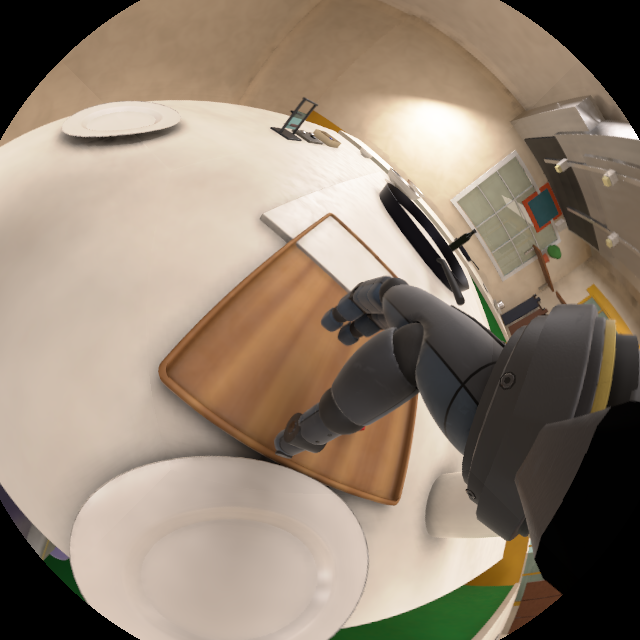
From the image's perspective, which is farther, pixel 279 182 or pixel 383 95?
pixel 383 95

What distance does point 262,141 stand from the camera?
0.452 metres

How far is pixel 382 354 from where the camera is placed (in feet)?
0.232

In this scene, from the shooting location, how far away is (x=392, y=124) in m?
2.592

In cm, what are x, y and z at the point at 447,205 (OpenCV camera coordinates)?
(232.0, -208.3, 318.7)

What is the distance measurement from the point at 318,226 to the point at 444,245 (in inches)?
41.18

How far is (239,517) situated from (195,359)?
0.426ft

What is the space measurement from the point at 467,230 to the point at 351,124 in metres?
2.892

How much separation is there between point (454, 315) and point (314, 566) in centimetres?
23.5

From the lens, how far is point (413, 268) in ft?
1.849

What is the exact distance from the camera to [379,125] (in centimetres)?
268.0

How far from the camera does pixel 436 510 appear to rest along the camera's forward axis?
20.4cm

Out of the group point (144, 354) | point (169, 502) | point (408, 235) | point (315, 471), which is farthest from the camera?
point (408, 235)

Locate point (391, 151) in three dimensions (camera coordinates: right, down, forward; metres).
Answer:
(1.249, -2.945, 2.942)

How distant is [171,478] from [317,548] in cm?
13.9

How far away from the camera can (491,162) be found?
2298mm

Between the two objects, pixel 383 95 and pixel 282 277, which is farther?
pixel 383 95

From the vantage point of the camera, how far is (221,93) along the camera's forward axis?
7.755ft

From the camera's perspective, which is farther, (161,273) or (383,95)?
(383,95)

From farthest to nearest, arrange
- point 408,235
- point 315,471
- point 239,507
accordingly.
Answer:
point 408,235 > point 315,471 > point 239,507

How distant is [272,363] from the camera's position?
0.196 metres

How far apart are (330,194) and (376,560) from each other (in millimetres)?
663

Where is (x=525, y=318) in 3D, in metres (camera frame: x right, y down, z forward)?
(4.330, -0.032, 3.238)
